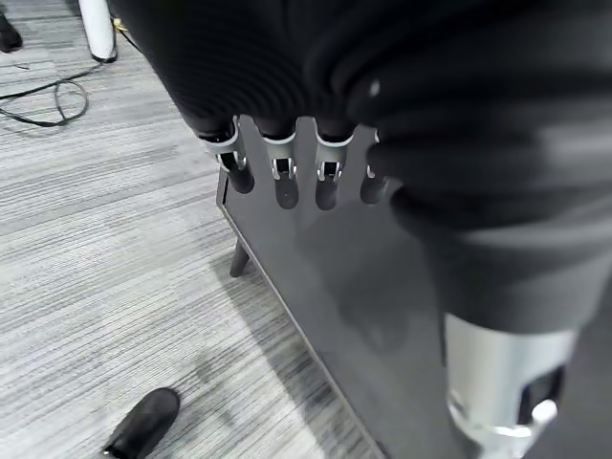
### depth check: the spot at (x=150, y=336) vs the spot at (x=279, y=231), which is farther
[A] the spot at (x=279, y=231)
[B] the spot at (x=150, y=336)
[B]

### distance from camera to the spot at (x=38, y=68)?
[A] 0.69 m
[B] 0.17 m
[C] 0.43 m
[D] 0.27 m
[A]

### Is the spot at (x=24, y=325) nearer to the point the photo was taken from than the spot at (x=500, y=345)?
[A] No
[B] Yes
[A]

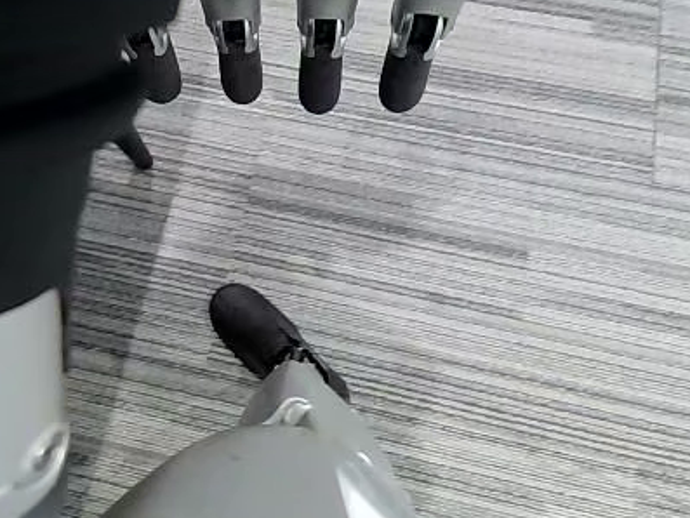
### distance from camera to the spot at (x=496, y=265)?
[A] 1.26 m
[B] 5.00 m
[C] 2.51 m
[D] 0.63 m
[D]

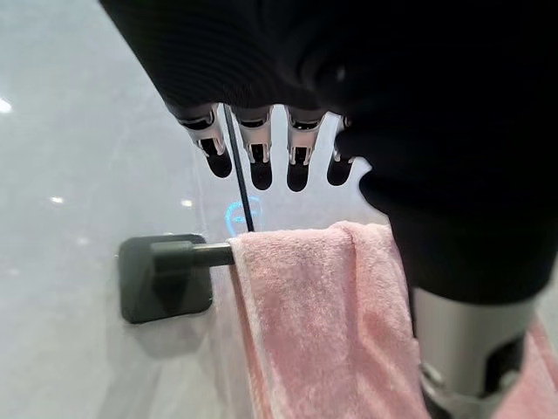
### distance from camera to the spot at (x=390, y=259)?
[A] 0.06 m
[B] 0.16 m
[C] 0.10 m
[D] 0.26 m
[D]

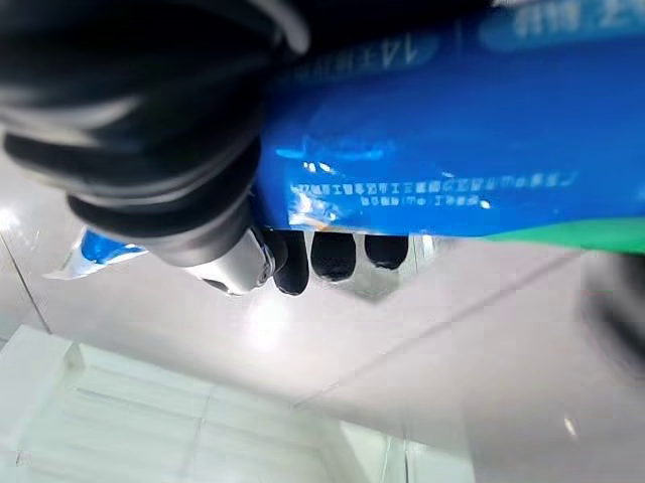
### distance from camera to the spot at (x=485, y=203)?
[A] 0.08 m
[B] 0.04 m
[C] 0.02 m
[A]

